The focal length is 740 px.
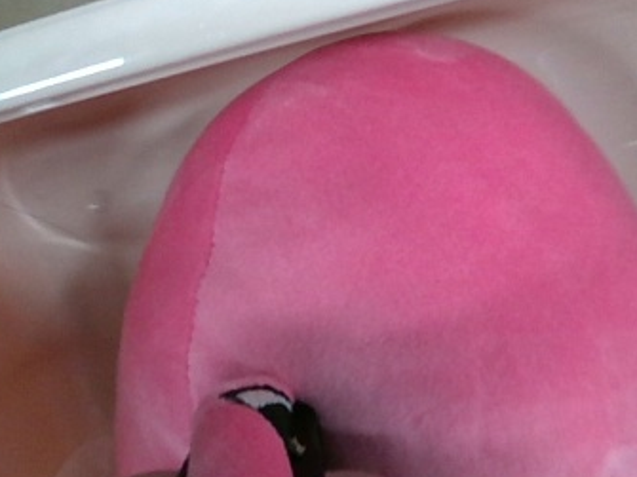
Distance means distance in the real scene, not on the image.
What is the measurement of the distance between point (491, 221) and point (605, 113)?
9.9 cm

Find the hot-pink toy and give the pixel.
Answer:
(459, 265)

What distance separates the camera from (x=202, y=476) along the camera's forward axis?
0.412 ft

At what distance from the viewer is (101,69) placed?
4.43 inches

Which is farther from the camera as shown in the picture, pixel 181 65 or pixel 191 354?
pixel 191 354

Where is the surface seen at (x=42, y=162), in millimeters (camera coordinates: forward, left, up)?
(265, 100, 28)

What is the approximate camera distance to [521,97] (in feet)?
0.625

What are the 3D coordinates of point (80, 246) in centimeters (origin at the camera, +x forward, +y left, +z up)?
(27.9, 9.0, -0.3)

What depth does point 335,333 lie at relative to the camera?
0.161m

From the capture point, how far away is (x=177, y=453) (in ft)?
0.518

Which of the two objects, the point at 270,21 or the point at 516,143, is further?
the point at 516,143

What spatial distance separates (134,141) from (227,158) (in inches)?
3.51

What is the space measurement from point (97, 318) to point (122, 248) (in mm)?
32

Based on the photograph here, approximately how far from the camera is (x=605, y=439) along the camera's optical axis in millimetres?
163

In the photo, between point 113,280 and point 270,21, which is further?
point 113,280

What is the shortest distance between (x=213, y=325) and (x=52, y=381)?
0.156 m

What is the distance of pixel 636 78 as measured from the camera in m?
0.238

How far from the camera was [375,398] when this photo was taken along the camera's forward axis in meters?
0.157
